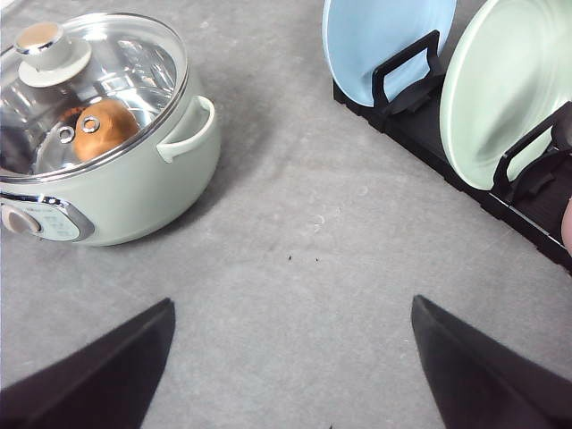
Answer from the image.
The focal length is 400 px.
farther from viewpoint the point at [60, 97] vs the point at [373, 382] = The point at [60, 97].
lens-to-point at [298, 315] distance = 39.4 centimeters.
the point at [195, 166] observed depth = 42.5 centimeters.
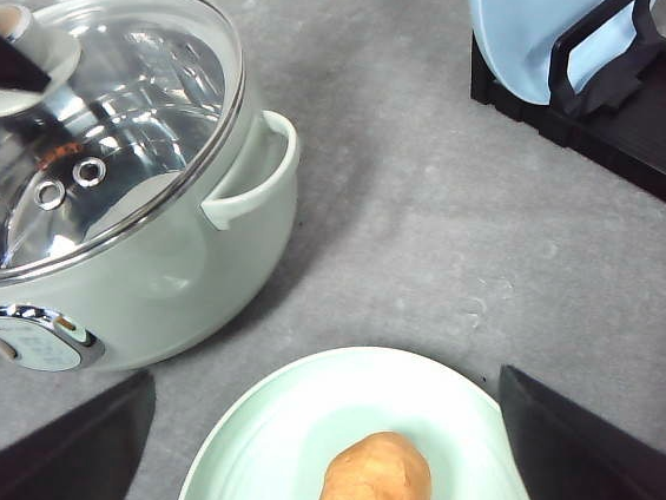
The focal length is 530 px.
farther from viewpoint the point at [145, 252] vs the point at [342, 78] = The point at [342, 78].
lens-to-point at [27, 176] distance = 41.5 centimeters.
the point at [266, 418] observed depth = 32.2 centimeters.
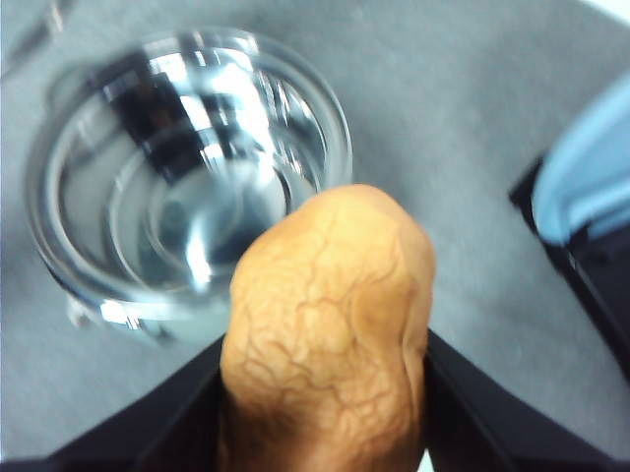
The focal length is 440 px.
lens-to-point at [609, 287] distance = 41.0 centimeters.
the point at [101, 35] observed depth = 54.7 centimeters.
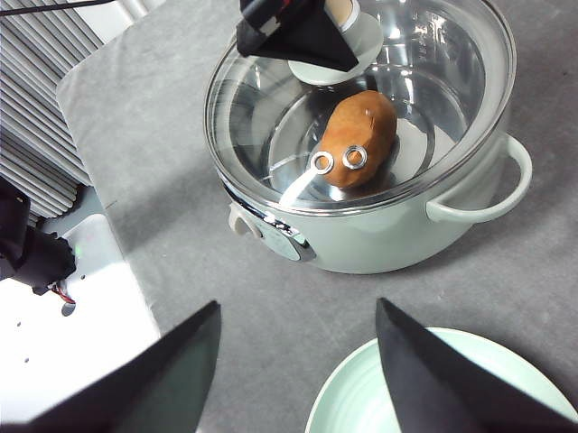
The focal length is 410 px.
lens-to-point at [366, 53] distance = 27.7 centimeters.
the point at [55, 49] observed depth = 133.6 centimeters.
